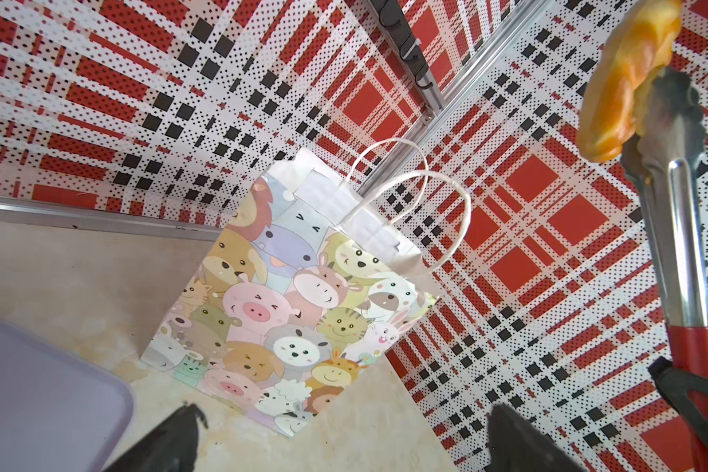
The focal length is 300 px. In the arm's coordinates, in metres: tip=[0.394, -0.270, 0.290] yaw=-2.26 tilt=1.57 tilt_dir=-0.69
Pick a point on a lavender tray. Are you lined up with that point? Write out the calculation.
Lavender tray: at (3, 381)
Where the gripper would land if lowered vertically: below the picture
Gap right in the picture: about -0.147 m
Gap up in the picture: about 0.121 m
Picture right, in the arm's axes = (cos(yaw), sin(yaw)) = (cos(-2.26), sin(-2.26)) = (-0.636, -0.772)
Picture up, in the arm's axes = (-sin(yaw), cos(yaw)) = (0.772, -0.636)
Move = gap right * picture right + gap up * picture up = -0.147 * (-0.636, -0.772) + 0.121 * (0.772, -0.636) = (0.187, 0.037) m
New position = tip + move = (0.394, -0.270) + (0.187, 0.037) = (0.581, -0.233) m
Distance to move = sqrt(0.187^2 + 0.037^2) = 0.191 m
Lined up (within 0.02 m)? 0.191 >= 0.02, so no
